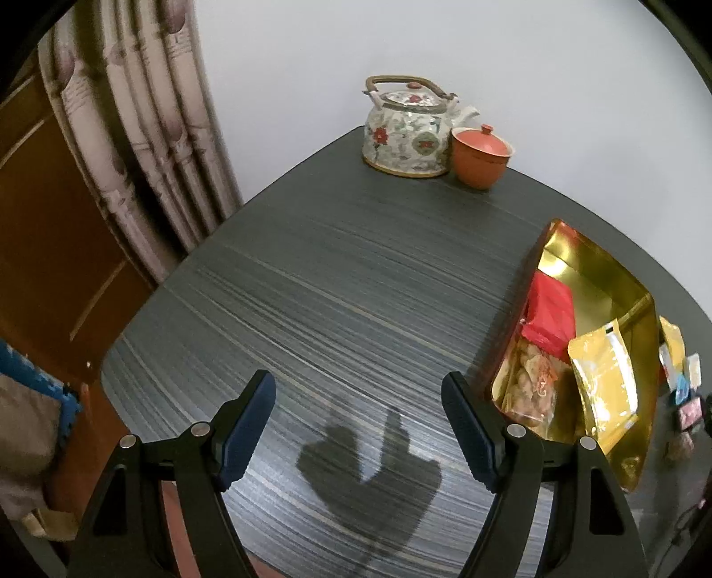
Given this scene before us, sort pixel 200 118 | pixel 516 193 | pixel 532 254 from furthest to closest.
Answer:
pixel 200 118, pixel 516 193, pixel 532 254

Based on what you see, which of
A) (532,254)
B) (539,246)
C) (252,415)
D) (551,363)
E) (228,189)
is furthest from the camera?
(228,189)

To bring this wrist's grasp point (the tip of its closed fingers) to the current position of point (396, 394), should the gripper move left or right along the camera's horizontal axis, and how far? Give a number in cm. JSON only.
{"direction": "right", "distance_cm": 2.8}

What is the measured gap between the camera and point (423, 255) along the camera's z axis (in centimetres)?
25.9

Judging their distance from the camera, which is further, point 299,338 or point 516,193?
point 516,193

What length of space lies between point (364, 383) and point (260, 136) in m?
0.69

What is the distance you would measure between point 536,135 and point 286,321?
0.46 m

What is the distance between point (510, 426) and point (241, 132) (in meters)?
0.83

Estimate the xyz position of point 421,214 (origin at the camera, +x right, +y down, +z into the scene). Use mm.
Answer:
(72, -97, 295)

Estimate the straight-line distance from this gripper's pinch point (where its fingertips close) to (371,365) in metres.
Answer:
0.07

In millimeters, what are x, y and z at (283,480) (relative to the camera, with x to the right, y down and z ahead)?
(-48, 118, 148)

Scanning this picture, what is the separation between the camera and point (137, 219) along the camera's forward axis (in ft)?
1.80

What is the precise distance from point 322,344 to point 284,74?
22.78 inches

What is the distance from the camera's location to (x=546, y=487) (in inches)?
5.34

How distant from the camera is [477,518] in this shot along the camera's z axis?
130mm

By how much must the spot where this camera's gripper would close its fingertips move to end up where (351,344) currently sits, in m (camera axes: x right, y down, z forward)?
(-0.004, -0.001, 0.076)

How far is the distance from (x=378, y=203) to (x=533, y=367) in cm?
23.6

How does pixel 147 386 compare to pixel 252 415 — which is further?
pixel 147 386

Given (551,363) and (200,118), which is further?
(200,118)

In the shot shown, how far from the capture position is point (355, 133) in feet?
1.41

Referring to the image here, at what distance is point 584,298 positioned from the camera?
0.755 ft

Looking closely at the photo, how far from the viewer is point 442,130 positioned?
0.29 meters

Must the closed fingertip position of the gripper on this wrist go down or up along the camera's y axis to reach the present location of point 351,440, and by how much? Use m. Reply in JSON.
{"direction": "down", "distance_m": 0.058}

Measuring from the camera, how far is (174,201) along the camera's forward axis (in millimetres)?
641

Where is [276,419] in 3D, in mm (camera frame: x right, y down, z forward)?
(-56, 82, 173)

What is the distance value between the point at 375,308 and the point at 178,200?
0.76 meters

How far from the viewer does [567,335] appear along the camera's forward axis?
17.9 centimetres
